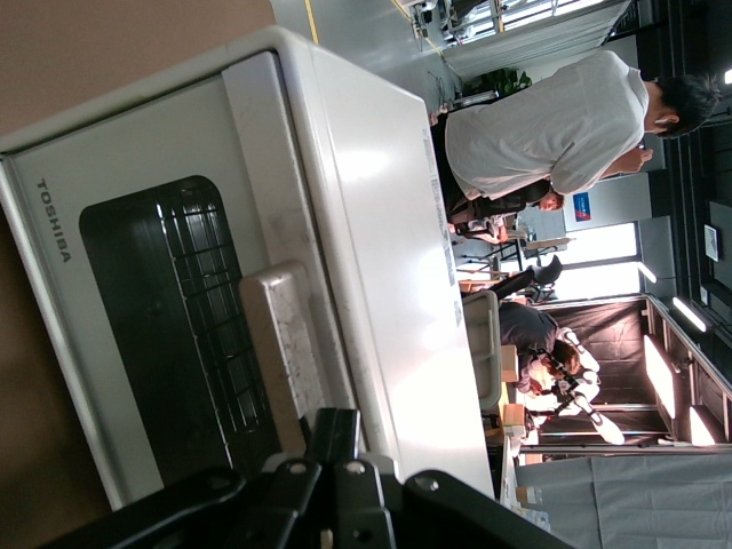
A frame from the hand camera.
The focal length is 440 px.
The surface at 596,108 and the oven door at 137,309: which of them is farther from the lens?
surface at 596,108

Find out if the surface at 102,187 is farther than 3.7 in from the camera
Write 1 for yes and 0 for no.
1

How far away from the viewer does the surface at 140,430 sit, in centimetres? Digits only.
24.9

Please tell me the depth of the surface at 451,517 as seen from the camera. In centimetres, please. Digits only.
9.1

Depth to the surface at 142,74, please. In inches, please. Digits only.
13.8

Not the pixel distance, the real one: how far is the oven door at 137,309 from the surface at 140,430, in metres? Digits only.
0.075

